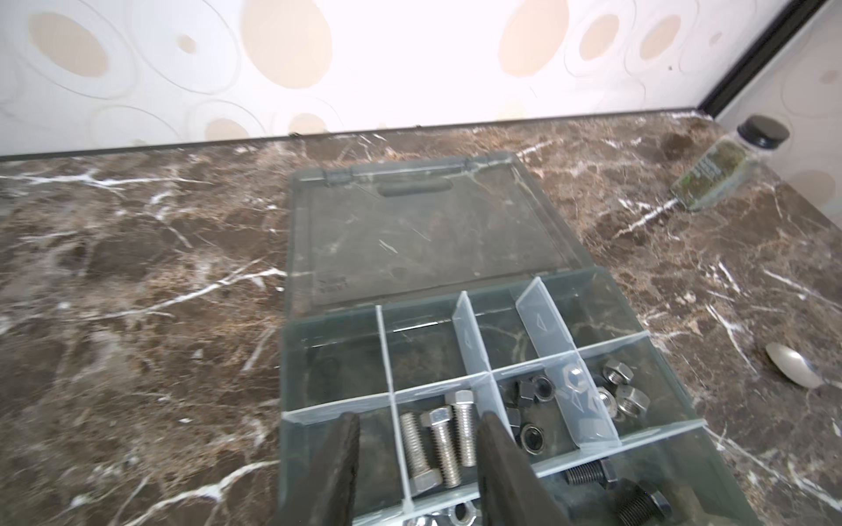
How far off is the silver bolt at x=460, y=399 from whoever took this picture?
Close to 238 millimeters.
Lateral offset, tool tip to the silver bolt at x=460, y=399?
Close to 36 millimeters right.
